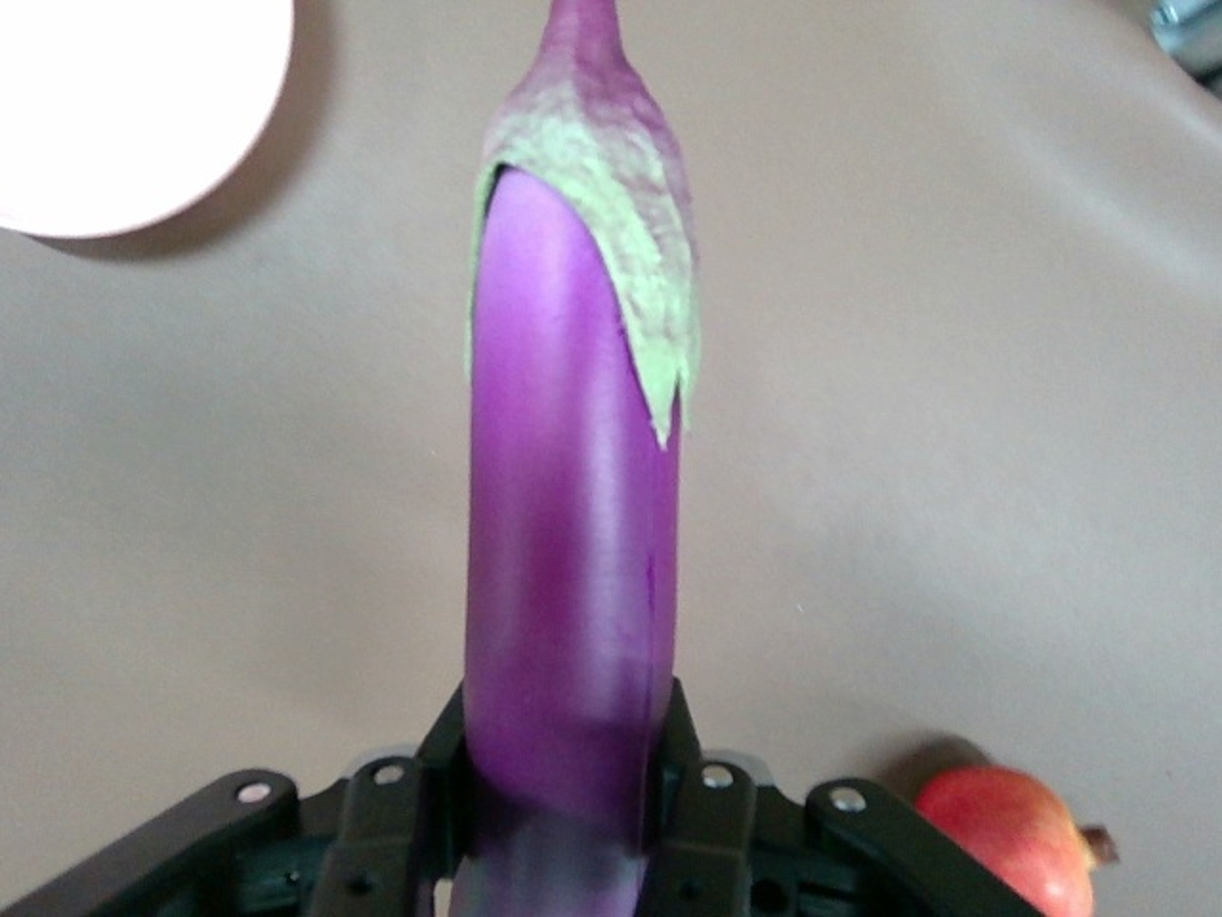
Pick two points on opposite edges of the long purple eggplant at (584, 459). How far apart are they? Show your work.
Physical size ~ 3.2 cm
Edge pixels: (473, 456), (677, 463)
Size in the image = sqrt((677 - 473)**2 + (463 - 456)**2) = 204 px
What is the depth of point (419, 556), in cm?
36.5
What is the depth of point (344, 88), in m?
0.339
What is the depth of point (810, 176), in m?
0.352
